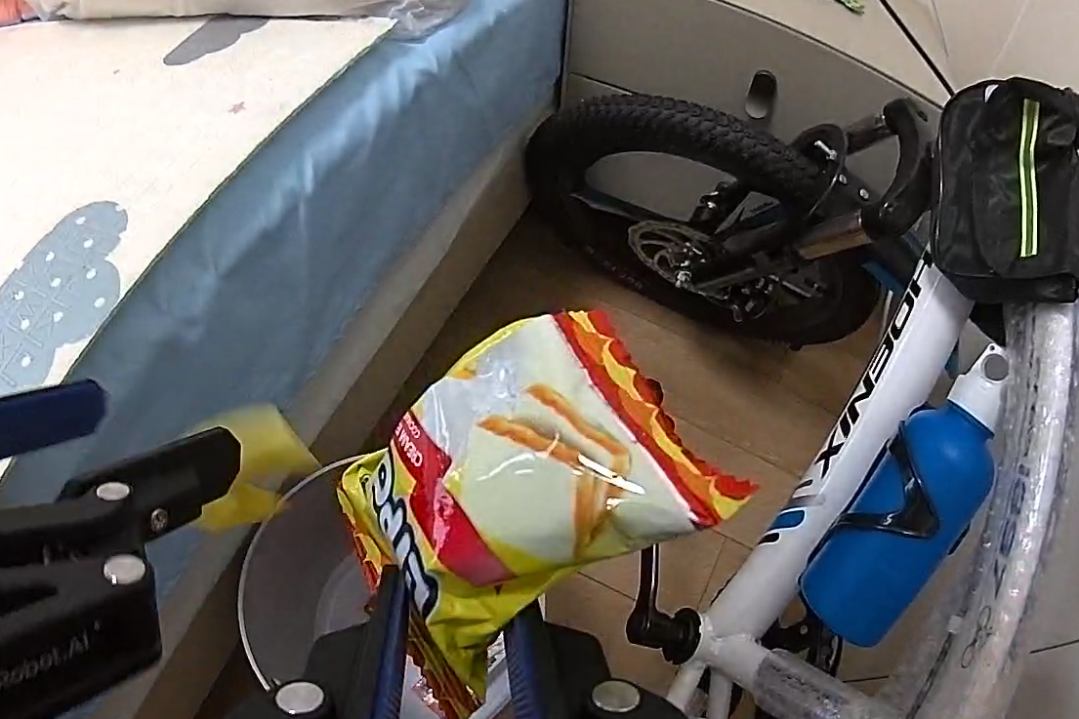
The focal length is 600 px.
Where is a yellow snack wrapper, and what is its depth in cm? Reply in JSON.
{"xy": [544, 460], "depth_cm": 9.2}
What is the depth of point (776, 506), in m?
0.700
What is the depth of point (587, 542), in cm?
8.8
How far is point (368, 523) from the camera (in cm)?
12.4
